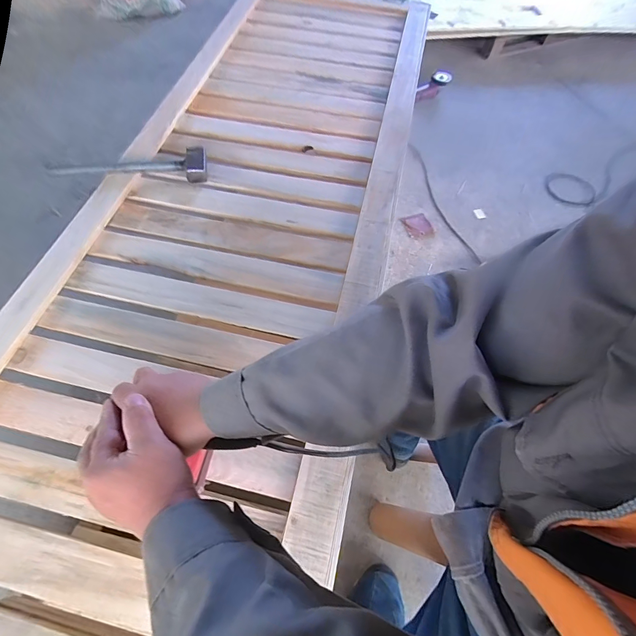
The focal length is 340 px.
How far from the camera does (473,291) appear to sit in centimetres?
24.0

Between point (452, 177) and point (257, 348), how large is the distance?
4.426 feet

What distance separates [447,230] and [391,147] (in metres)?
0.702

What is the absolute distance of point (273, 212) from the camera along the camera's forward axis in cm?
68.4

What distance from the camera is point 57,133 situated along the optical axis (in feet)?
5.118

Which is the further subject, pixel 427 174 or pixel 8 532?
pixel 427 174

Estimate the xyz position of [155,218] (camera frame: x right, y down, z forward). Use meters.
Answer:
(-0.329, -0.201, 0.683)

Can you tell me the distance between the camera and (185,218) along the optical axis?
2.237 feet

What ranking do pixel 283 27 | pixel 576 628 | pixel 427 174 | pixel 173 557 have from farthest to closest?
pixel 427 174
pixel 283 27
pixel 173 557
pixel 576 628

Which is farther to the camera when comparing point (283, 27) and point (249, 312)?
point (283, 27)

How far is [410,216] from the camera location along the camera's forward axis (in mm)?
1361

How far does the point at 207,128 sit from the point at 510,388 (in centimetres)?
84.6

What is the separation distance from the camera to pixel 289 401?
1.011 ft

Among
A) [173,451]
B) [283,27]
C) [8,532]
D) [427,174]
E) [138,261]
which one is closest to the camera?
[173,451]

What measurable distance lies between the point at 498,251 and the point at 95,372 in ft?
4.349

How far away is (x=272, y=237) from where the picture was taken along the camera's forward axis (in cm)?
65.5

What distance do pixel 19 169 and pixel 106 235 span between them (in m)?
1.119

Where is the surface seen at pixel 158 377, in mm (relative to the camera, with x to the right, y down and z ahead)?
(-182, 68, 385)

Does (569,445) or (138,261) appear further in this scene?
(138,261)

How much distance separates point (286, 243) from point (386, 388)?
432 millimetres

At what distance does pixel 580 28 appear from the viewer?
1858mm

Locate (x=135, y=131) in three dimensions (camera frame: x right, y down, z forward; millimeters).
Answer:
(-783, -801, 1451)

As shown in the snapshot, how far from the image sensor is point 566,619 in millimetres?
157
